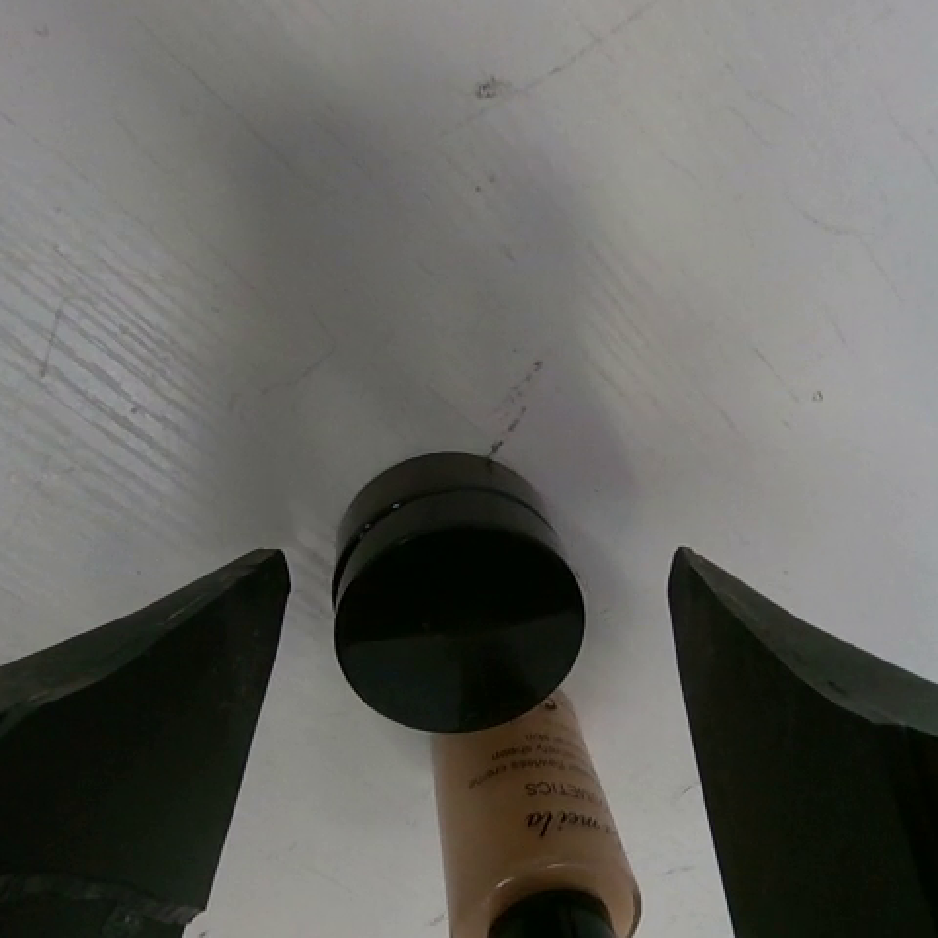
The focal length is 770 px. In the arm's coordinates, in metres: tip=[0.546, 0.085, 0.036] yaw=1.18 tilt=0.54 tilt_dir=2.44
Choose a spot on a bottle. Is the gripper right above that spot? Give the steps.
Bottle: at (536, 868)
Going straight down, the gripper lands at: (476, 565)
Gap right in the picture ≈ 0.006 m
Gap up in the picture ≈ -0.045 m
Picture right, in the arm's axes = (cos(yaw), sin(yaw)) = (cos(1.18), sin(1.18)) = (0.381, 0.925)
Picture up, in the arm's axes = (-sin(yaw), cos(yaw)) = (-0.925, 0.381)
Move = gap right × picture right + gap up × picture up = 0.006 × (0.381, 0.925) + (-0.045) × (-0.925, 0.381) = (0.044, -0.012) m
New position = tip + move = (0.546, 0.085) + (0.044, -0.012) = (0.590, 0.073) m
Distance to move = √(0.044² + (-0.012)²) = 0.046 m
Lined up (within 0.02 m)? 0.046 ≥ 0.02, so no
